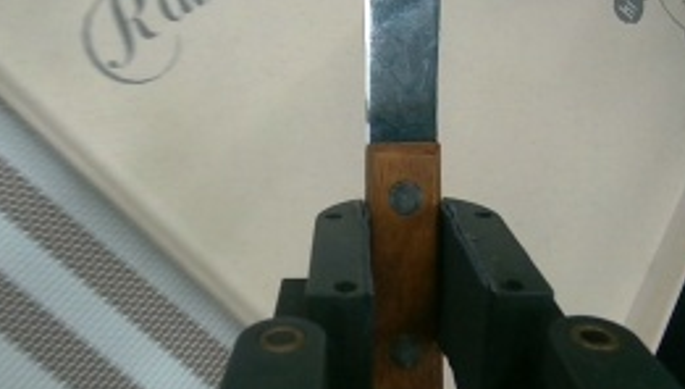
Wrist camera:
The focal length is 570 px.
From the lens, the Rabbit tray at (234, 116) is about 19.3cm away.
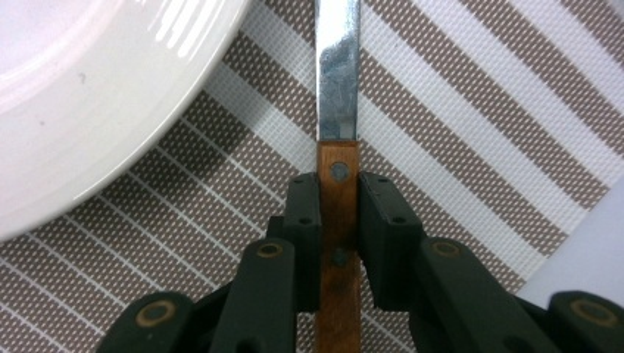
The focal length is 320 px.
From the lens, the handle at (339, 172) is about 9.3cm away.
